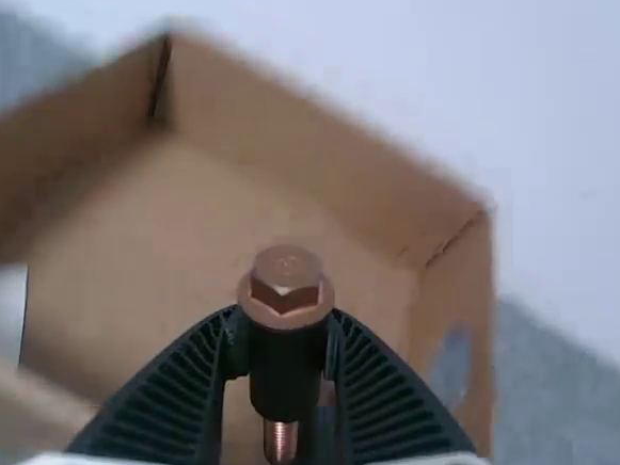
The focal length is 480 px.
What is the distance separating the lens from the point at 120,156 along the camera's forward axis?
0.25 meters

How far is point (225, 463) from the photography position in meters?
0.18

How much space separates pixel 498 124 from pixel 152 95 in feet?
0.60

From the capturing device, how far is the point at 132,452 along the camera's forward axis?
7.8cm

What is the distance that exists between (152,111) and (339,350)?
206mm

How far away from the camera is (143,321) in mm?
204

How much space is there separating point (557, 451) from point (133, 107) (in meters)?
0.29

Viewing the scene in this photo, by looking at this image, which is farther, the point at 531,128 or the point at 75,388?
the point at 531,128

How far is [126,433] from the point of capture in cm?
8.2

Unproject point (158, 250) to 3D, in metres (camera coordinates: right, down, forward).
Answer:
(-0.072, 0.008, 0.229)

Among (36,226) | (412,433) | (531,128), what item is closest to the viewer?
(412,433)

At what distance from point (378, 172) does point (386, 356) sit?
0.17 metres

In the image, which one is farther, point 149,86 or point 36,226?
point 149,86

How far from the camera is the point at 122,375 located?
0.19m

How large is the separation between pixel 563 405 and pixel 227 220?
0.23 metres

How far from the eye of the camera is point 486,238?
0.791 feet

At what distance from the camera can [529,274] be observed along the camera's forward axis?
30.7cm

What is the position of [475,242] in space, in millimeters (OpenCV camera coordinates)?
(85, 5, 247)

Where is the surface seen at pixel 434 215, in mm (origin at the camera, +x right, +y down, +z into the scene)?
(69, -9, 265)

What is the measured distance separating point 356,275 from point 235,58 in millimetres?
133

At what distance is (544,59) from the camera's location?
229 mm

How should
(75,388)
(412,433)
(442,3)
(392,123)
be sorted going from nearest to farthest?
(412,433) < (75,388) < (442,3) < (392,123)

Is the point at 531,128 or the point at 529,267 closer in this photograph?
the point at 531,128
